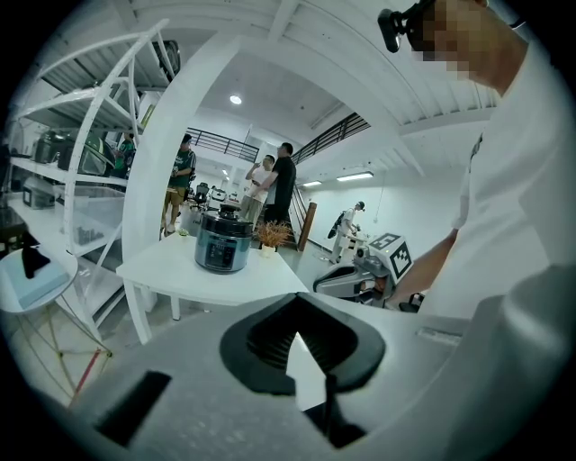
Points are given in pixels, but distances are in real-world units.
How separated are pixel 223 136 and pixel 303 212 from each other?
5.046 meters

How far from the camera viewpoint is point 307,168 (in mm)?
4360

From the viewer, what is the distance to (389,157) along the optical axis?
229.6cm

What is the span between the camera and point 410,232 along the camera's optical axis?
2170 mm

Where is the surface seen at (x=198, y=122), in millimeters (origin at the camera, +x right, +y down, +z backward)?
(-4126, -4708, -4355)

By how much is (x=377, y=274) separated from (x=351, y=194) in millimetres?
4119

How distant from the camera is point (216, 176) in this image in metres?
5.400

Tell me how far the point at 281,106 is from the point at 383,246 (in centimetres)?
709.6

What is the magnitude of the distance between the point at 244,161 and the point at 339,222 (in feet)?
15.860

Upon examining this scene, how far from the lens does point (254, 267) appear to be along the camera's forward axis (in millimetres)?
715

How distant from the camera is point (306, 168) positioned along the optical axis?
4.374m

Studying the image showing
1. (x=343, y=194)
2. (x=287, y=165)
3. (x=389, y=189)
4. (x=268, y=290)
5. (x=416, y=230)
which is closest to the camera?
(x=268, y=290)

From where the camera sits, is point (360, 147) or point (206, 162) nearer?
point (360, 147)

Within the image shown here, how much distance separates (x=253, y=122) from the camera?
16.064 ft

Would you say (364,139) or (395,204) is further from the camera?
(395,204)

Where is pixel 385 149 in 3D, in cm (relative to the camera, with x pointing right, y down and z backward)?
(177.0, -150.2, -204.4)

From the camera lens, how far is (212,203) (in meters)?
4.876

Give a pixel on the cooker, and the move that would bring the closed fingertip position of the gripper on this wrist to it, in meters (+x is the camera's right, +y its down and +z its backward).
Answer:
[223, 248], offset (-0.276, 0.028, -0.387)
